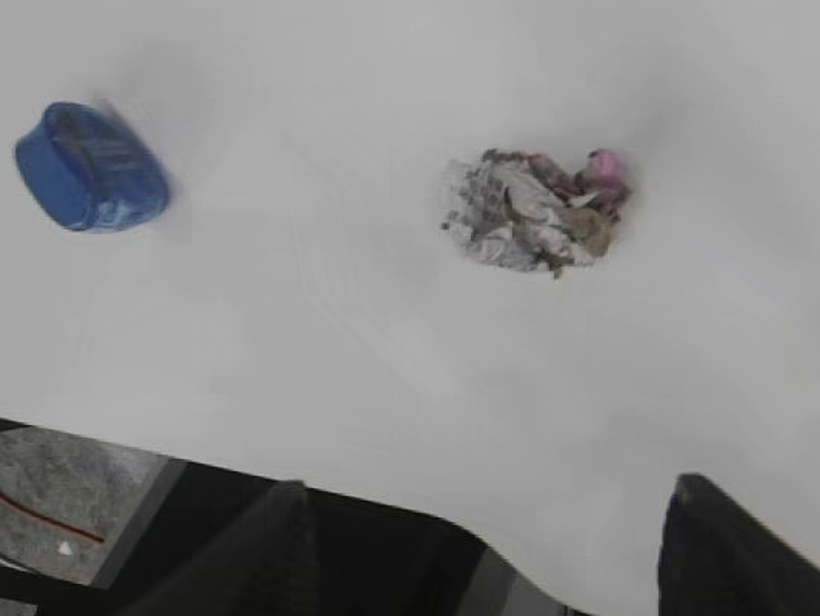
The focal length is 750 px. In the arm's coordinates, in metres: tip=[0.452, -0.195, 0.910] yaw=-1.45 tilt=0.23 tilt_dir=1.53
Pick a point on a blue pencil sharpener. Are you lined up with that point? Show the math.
Blue pencil sharpener: pixel (90, 173)
Where the gripper would land: (567, 275)
Offset right in the image ~ -0.135 m
Offset up in the image ~ 0.030 m
Image right, in the arm's axes = (cos(yaw), sin(yaw)) = (cos(-1.45), sin(-1.45)) = (0.121, -0.993)
Image up, in the arm's axes = (-sin(yaw), cos(yaw)) = (0.993, 0.121)
Move = offset right * image right + offset up * image up = -0.135 * (0.121, -0.993) + 0.030 * (0.993, 0.121) = (0.013, 0.138) m
Goal = tip + move = (0.452, -0.195) + (0.013, 0.138) = (0.465, -0.057) m
Length of the move = sqrt(0.013**2 + 0.138**2) = 0.139 m
Lined up (within 0.02 m)? 0.139 >= 0.02, so no
